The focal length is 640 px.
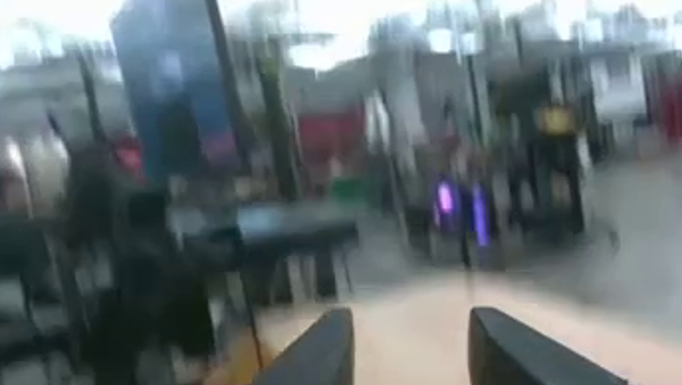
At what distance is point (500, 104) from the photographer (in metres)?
5.07

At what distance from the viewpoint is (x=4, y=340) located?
1.00m

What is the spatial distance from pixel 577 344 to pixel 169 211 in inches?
16.63

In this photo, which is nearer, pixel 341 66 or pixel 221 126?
pixel 221 126

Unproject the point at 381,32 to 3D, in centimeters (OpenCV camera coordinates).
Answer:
(30.4, -118.7, 483.7)

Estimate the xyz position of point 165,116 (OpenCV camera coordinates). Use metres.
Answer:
(-0.355, -0.154, 1.310)

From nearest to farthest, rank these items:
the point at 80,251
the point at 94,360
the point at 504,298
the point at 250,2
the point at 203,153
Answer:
the point at 504,298, the point at 80,251, the point at 94,360, the point at 203,153, the point at 250,2

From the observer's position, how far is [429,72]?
494.1 cm

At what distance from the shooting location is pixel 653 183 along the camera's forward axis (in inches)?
237.89

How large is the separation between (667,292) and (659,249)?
3.269ft

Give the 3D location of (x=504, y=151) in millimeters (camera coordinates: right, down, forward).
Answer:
(1294, -319, 5082)

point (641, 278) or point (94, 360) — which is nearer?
point (94, 360)

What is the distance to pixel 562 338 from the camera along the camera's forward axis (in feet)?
1.25

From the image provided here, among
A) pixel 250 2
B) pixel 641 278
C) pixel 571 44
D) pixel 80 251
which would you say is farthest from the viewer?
pixel 571 44

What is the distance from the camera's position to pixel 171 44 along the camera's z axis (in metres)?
1.21

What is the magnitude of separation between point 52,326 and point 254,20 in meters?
3.92

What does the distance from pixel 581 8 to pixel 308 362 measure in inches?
219.28

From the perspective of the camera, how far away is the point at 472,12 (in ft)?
16.22

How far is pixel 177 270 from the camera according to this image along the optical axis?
0.60 m

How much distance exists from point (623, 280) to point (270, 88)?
2942 millimetres

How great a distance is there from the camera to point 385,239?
5.03m

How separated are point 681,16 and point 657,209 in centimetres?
159.1
